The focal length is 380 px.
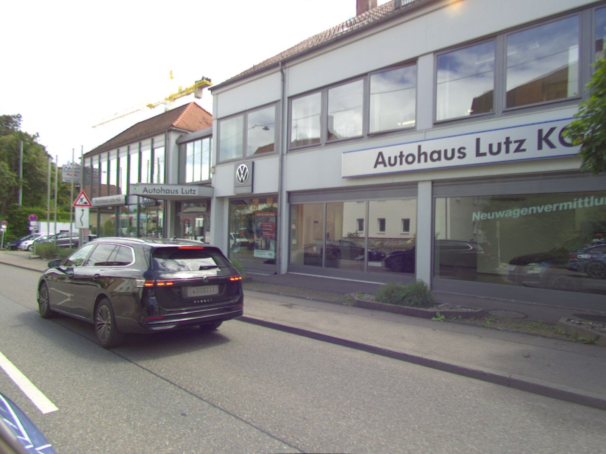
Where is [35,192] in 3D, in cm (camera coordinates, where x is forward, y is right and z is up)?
(4644, -3217, 403)

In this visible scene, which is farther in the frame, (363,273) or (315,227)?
(315,227)

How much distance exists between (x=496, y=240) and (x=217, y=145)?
11861 mm

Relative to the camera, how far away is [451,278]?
9.39 meters

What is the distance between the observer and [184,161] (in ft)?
63.0

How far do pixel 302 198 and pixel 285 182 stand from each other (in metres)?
1.01

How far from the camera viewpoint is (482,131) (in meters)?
8.63

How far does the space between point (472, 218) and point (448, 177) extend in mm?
8690

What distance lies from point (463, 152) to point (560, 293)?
3643 millimetres

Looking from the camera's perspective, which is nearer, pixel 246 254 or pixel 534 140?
pixel 246 254

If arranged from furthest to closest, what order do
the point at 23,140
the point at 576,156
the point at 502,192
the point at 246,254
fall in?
the point at 23,140 > the point at 502,192 > the point at 576,156 > the point at 246,254

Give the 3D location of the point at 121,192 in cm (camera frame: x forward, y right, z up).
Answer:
(2186, -1037, 194)

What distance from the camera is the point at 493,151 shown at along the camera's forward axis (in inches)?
333

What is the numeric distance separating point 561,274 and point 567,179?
1.97 metres

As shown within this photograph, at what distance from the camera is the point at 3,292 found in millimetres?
8957

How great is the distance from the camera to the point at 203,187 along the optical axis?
52.3 feet

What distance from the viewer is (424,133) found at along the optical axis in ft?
31.5

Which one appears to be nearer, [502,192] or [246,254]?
[246,254]

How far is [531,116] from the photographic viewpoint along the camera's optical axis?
26.2 ft

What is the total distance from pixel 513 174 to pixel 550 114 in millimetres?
1396

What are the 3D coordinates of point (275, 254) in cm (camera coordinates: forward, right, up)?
(1340, -94, -94)

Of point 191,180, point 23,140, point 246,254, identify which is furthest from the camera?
point 23,140

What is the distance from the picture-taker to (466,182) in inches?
363
